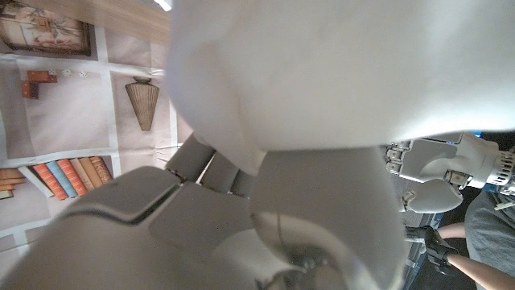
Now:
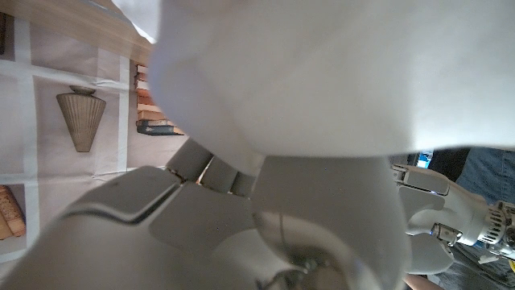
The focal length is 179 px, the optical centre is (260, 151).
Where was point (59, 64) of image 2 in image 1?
[125, 59]
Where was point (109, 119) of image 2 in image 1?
[162, 102]
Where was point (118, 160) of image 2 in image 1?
[171, 137]
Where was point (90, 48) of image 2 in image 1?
[145, 44]
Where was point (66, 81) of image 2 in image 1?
[131, 73]
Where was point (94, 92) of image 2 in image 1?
[150, 80]
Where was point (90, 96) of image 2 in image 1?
[148, 84]
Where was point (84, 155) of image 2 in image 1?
[146, 133]
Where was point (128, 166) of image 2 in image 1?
[178, 141]
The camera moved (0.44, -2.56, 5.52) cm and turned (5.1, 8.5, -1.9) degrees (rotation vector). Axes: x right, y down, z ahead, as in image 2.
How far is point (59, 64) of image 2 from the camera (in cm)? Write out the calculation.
In image 1: (125, 59)
Lens distortion: small, but non-square pixels can throw off triangulation
Depth by eye ≈ 35.7 cm
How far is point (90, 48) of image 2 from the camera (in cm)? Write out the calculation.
In image 1: (145, 44)
Lens distortion: small, but non-square pixels can throw off triangulation
Depth by eye ≈ 38.1 cm
